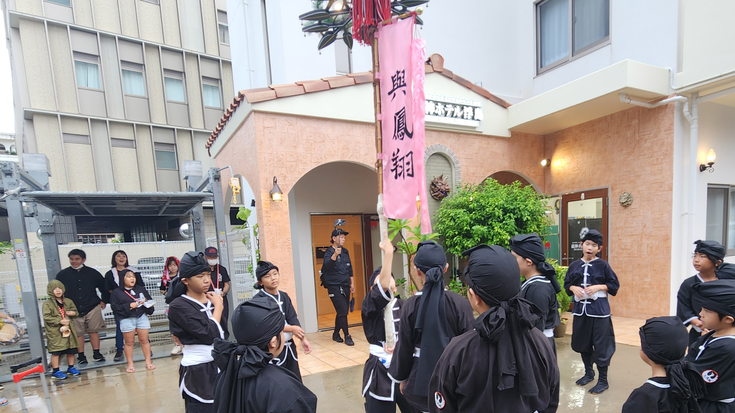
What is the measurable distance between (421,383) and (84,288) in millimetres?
5645

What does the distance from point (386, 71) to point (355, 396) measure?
11.4 feet

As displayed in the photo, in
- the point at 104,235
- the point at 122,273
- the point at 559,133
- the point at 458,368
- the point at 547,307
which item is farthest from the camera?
the point at 104,235

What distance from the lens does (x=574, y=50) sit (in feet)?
24.4

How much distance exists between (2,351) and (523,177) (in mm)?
9815

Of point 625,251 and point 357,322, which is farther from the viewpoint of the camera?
point 357,322

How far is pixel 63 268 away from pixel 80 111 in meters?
8.54

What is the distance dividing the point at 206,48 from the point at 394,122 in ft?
52.8

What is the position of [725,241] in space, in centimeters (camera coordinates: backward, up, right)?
(-647, -62, 642)

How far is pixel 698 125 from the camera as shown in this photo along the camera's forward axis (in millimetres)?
5862

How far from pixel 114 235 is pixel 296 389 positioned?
619 inches

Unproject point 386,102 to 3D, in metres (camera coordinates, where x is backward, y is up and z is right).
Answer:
(-4.11, 1.10, 0.23)

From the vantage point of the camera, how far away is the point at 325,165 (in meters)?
7.77

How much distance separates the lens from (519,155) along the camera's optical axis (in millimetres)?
7907

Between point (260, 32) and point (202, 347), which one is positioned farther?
point (260, 32)

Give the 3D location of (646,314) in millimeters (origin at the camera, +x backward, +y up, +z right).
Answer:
(-6160, -1799, 4675)

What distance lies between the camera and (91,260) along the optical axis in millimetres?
9729

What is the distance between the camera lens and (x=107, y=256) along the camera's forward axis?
964 cm

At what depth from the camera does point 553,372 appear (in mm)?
1772

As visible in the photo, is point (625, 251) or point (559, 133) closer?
point (625, 251)

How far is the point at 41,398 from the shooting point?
199 inches

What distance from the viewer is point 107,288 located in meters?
6.20

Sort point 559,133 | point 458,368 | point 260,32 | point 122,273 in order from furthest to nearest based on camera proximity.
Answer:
1. point 260,32
2. point 559,133
3. point 122,273
4. point 458,368
